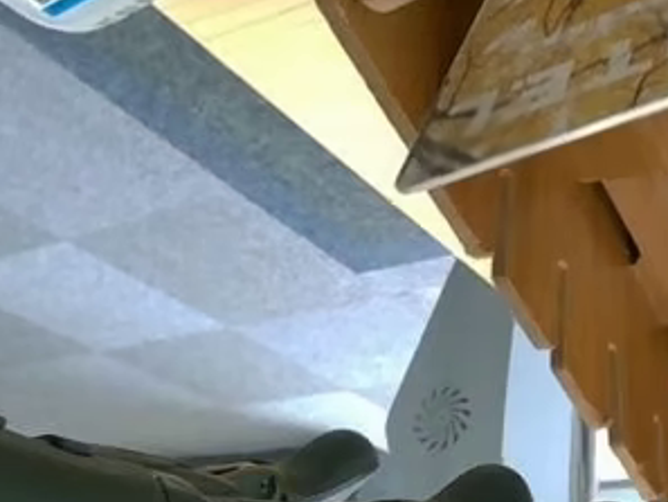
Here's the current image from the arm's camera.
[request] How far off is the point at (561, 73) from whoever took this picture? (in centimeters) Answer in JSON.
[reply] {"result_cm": 9.8}
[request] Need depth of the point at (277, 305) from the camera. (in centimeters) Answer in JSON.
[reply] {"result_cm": 229.2}
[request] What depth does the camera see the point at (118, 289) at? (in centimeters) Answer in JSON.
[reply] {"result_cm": 230.6}
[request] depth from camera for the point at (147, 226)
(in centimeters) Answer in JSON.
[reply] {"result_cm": 203.9}
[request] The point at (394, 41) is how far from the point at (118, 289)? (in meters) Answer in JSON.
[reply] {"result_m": 2.205}
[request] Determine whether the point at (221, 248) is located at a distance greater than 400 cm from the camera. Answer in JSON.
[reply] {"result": false}
